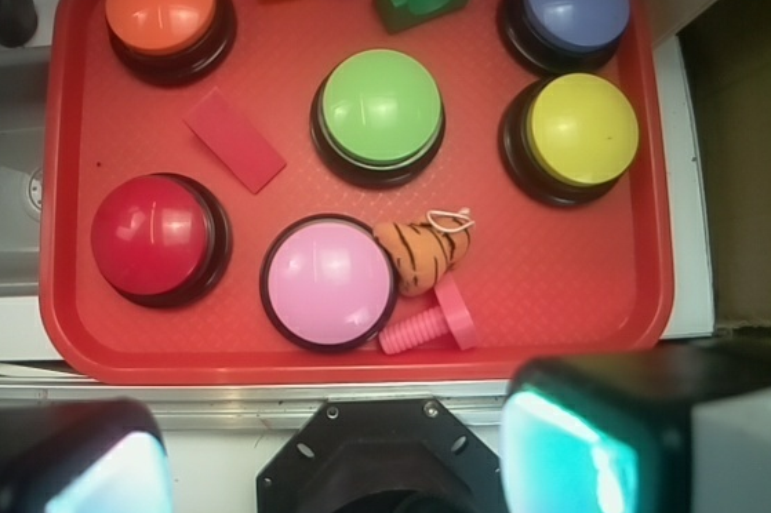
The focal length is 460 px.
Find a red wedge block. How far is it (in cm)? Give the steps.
Location: (233, 138)
Edges: (199, 103), (271, 179)
Span in pixels = sqrt((271 - 199)^2 + (179 - 103)^2) = 105 px
Physical span ≈ 6.4 cm
Depth = focal length * physical span / span in pixels = 460 * 6.4 / 105 = 28.0 cm
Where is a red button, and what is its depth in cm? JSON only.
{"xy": [155, 235], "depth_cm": 26.1}
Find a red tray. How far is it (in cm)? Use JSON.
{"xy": [588, 302], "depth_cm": 29.1}
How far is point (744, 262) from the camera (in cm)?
28.4
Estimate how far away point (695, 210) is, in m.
0.302
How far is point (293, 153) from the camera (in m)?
0.298
